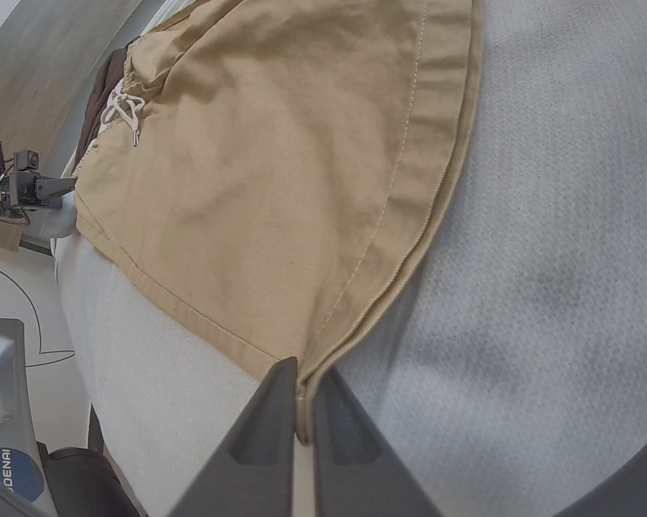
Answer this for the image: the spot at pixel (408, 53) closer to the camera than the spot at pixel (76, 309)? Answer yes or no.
yes

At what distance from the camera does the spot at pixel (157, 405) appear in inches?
approx. 5.3 inches

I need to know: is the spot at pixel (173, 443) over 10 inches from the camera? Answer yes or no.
no

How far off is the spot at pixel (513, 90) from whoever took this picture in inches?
approx. 2.8 inches

